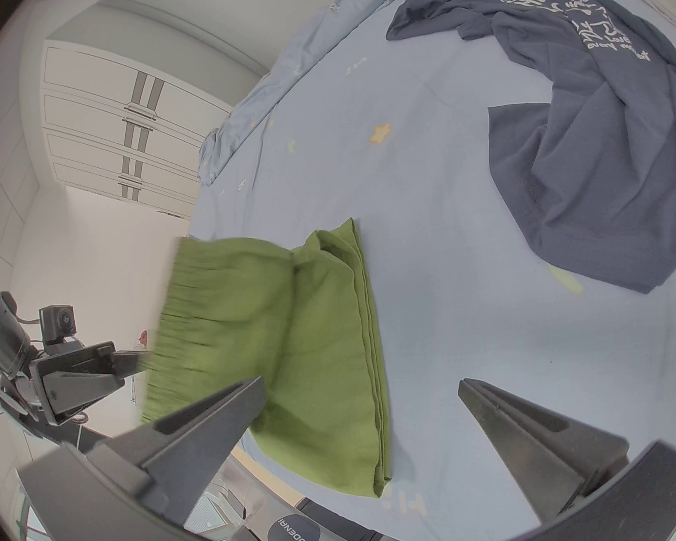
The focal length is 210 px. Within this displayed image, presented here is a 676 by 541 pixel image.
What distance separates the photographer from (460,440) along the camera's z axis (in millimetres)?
113

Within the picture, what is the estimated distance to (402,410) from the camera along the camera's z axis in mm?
150

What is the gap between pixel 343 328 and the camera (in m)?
0.196

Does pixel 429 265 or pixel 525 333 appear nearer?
pixel 525 333

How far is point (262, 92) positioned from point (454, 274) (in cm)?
83.2

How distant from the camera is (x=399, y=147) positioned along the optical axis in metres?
0.208

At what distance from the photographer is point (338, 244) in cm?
20.6

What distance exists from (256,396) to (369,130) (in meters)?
0.297

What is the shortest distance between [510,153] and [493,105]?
0.234ft

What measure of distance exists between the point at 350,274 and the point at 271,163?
0.371 metres

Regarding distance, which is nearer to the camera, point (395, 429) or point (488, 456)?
point (488, 456)

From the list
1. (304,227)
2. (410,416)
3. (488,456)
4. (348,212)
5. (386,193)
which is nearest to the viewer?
(488,456)

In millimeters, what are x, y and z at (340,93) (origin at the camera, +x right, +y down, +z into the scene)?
(-1, -318, 321)

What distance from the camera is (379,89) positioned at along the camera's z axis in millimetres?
254

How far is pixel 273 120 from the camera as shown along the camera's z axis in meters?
0.525

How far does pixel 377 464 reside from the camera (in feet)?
0.471

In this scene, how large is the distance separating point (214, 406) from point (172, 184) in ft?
7.468

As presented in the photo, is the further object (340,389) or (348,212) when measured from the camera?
(348,212)

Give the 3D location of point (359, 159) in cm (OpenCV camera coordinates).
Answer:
(2.5, -13.7, 24.7)

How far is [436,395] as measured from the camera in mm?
135

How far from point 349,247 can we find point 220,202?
2.199 ft

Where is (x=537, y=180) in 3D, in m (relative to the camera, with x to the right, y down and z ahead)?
(0.132, -0.062, 0.101)

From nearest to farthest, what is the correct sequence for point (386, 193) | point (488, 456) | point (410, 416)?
1. point (488, 456)
2. point (410, 416)
3. point (386, 193)
